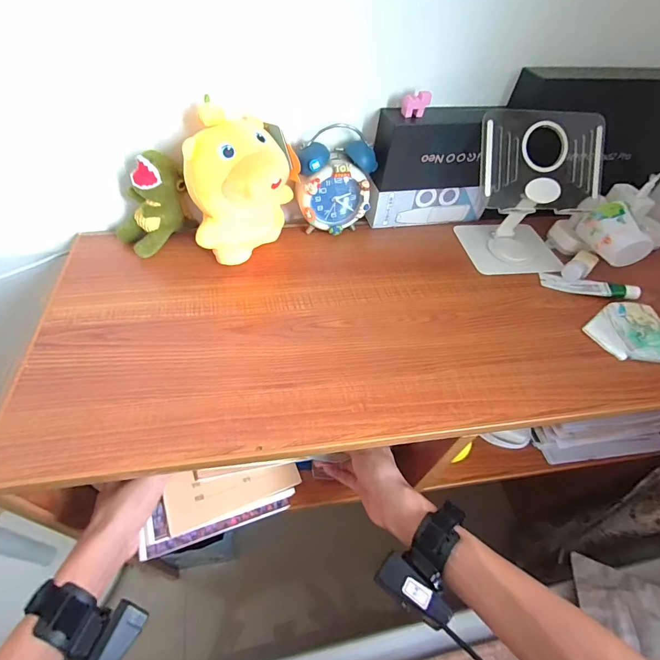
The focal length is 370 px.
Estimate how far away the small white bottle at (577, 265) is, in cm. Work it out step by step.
Endpoints: (593, 253), (566, 280)
Physical span ≈ 5.2 cm
Span in the image = √((593 - 566)² + (280 - 253)²) = 38 px
Depth = focal length × physical span / span in the image = 370 × 5.2 / 38 = 50.6 cm
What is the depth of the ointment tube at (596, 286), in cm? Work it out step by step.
Endpoints: (539, 279), (641, 296)
Physical span ≈ 13.9 cm
Span in the image = √((641 - 539)² + (296 - 279)²) = 103 px
Depth = focal length × physical span / span in the image = 370 × 13.9 / 103 = 49.9 cm
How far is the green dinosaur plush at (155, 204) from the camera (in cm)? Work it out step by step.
Endpoints: (168, 156), (142, 258)
Physical span ≈ 13.7 cm
Span in the image = √((168 - 142)² + (258 - 156)²) = 105 px
Depth = focal length × physical span / span in the image = 370 × 13.7 / 105 = 48.3 cm
